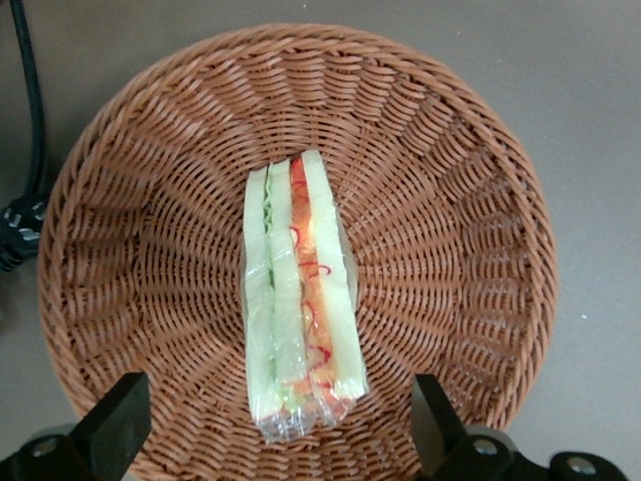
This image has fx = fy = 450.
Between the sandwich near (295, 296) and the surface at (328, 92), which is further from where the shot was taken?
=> It's the surface at (328, 92).
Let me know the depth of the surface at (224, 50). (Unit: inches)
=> Somewhere near 9.3 in.
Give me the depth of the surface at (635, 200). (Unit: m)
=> Approximately 0.306 m.
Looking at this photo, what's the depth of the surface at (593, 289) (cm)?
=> It's about 31.1 cm away.
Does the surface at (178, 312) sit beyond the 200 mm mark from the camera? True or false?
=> True
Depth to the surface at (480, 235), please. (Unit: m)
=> That's 0.279 m.
